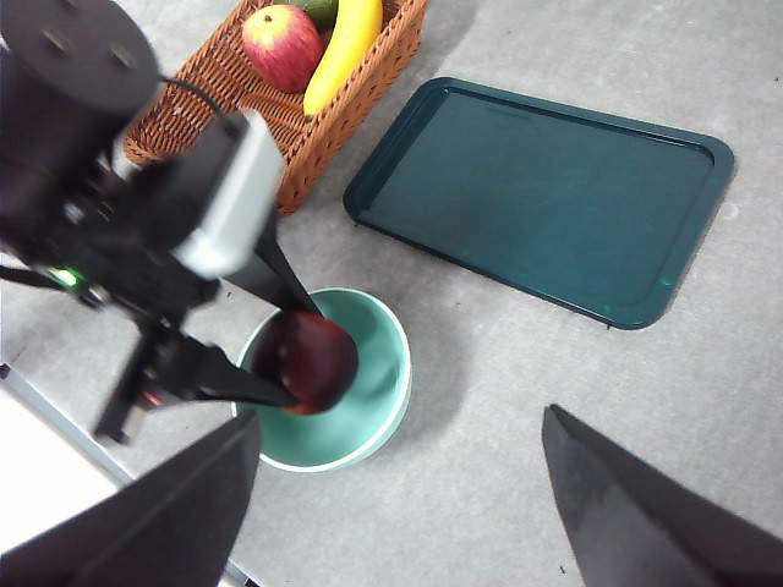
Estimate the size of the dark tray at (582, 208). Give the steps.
Real size: about 26.6 cm
Edge pixels: (393, 124), (696, 245)
Size in the image = sqrt((696 - 393)^2 + (245 - 124)^2) = 326 px
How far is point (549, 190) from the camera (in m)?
0.421
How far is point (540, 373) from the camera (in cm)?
36.1
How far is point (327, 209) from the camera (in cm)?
47.9
